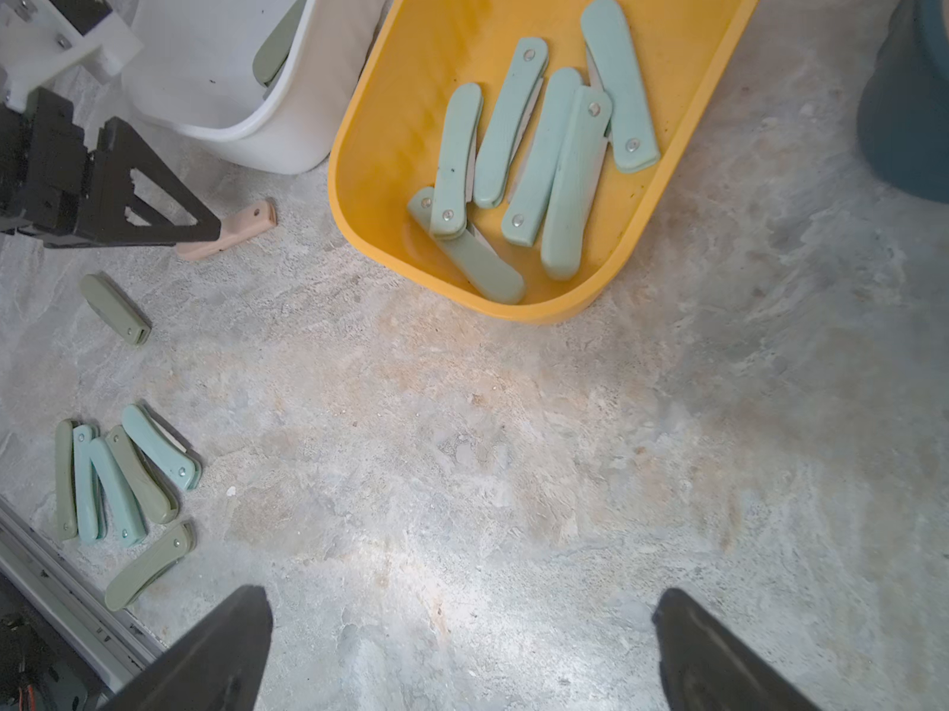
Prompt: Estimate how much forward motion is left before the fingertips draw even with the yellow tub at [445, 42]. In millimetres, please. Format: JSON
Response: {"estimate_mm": 242}

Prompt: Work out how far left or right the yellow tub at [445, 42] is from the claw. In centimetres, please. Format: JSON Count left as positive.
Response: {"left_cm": 1.1}

